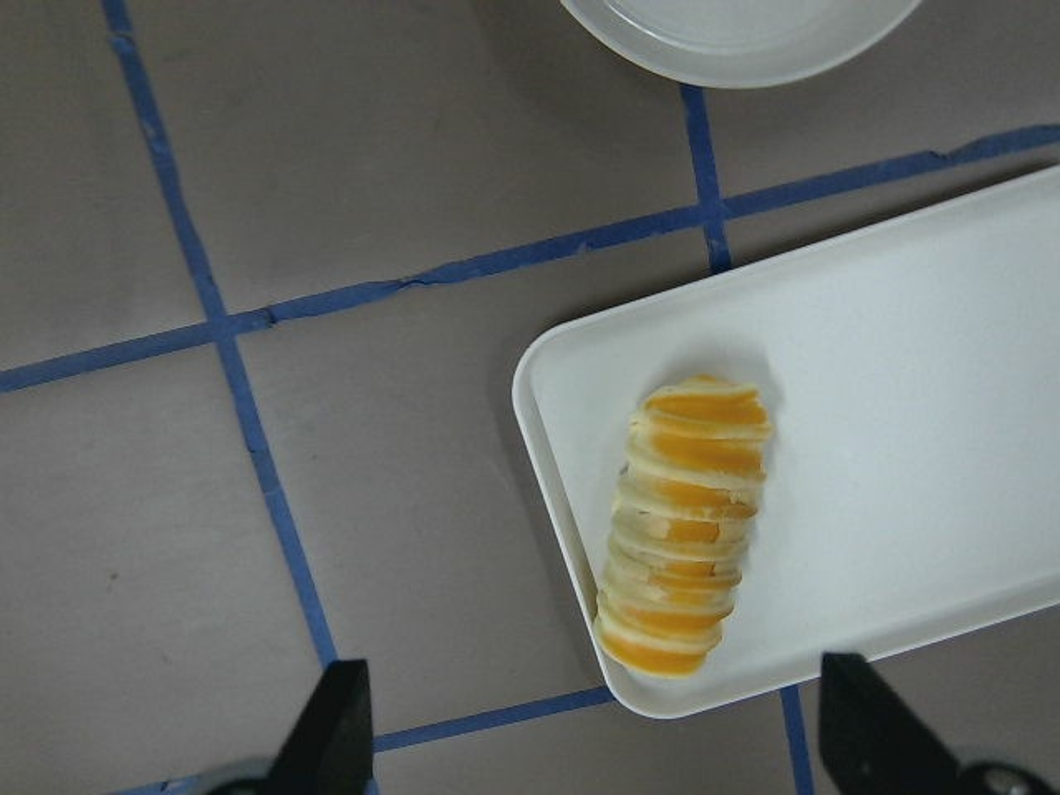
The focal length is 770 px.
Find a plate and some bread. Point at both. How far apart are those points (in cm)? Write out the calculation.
Plate: pixel (896, 343), depth ≈ 37.5 cm
Bread: pixel (693, 476), depth ≈ 34.5 cm
Gap in the image plane ≈ 12.2 cm
Depth gap = 37.5 - 34.5 = 3.0 cm
Total distance = √(gap in the image plane² + depth gap²) = √(12.2² + 3.0²) = 12.6 cm
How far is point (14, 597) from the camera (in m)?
0.40
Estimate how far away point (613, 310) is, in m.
0.36
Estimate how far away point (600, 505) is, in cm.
39.3
